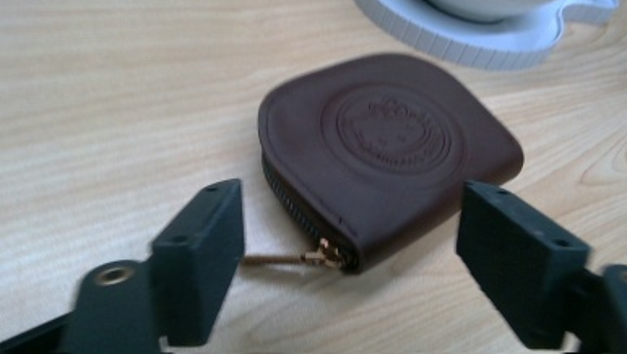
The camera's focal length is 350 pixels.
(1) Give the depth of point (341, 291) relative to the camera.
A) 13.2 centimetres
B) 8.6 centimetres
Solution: A)
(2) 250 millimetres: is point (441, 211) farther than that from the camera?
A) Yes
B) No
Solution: B)
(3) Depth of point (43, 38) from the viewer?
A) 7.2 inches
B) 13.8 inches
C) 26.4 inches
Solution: A)
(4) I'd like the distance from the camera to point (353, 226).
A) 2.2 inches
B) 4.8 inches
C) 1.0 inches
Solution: B)
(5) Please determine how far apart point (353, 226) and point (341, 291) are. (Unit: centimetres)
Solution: 2.9 centimetres
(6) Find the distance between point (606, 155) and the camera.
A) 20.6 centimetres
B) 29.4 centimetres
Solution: A)
